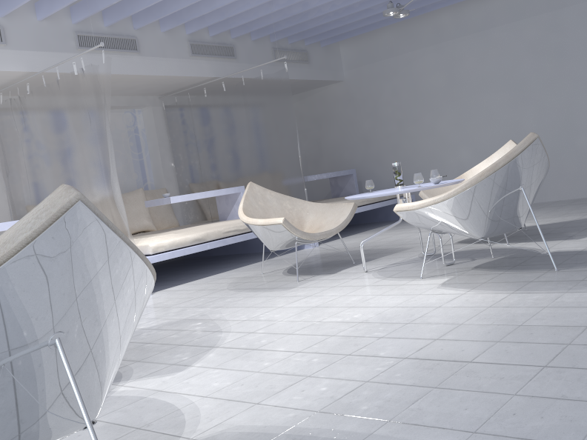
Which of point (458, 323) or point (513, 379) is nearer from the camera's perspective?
point (513, 379)

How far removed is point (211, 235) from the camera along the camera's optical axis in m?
5.70

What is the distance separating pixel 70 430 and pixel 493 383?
123 cm

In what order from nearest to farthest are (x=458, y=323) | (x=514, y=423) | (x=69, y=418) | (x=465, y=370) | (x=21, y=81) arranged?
(x=69, y=418), (x=514, y=423), (x=465, y=370), (x=458, y=323), (x=21, y=81)

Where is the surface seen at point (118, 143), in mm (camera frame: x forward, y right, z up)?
(7695, -2057, 904)

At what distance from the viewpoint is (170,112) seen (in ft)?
25.8

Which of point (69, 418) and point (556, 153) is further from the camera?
point (556, 153)

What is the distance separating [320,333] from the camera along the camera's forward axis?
117 inches

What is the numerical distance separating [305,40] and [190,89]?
70.6 inches

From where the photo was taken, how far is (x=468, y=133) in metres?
8.29

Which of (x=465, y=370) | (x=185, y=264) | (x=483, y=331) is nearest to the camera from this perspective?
(x=465, y=370)

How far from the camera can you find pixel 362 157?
30.5 feet

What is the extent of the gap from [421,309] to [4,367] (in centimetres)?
227

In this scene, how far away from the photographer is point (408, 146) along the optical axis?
8.83 meters

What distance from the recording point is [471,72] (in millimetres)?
8152

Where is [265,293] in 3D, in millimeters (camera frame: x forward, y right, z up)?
(4344, -185, -488)

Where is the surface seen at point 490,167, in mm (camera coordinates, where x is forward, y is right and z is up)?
(3542, 1051, 279)

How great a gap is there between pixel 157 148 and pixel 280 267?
9.94 ft

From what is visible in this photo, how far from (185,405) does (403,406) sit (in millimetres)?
765

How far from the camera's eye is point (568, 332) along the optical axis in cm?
241

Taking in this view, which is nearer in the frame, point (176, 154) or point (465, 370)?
point (465, 370)

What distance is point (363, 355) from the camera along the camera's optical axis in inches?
99.4

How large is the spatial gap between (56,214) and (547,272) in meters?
3.01
